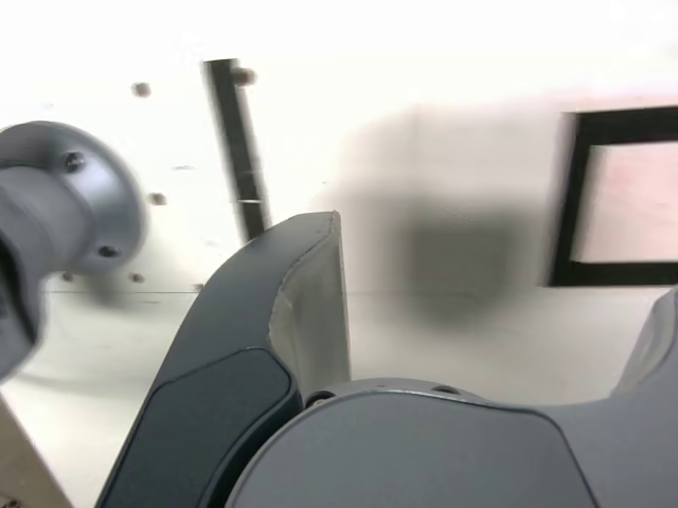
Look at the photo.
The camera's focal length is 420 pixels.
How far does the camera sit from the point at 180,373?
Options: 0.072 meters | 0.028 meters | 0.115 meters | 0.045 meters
0.072 meters

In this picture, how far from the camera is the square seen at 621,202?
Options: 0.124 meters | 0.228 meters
0.228 meters

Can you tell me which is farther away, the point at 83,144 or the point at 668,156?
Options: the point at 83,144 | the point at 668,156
the point at 83,144

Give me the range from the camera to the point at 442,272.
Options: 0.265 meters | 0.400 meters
0.265 meters

